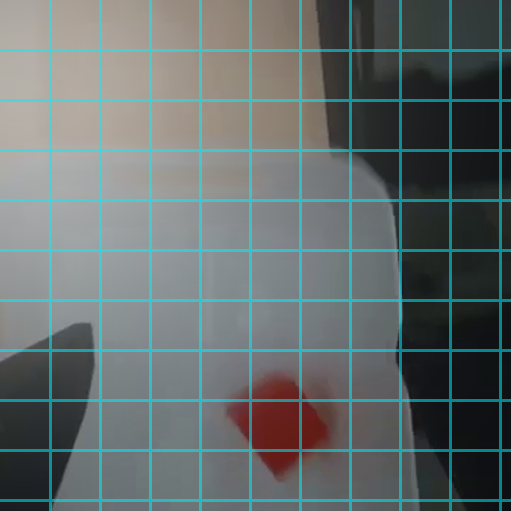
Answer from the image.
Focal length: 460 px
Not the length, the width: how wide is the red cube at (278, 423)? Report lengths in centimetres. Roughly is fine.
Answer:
4 centimetres
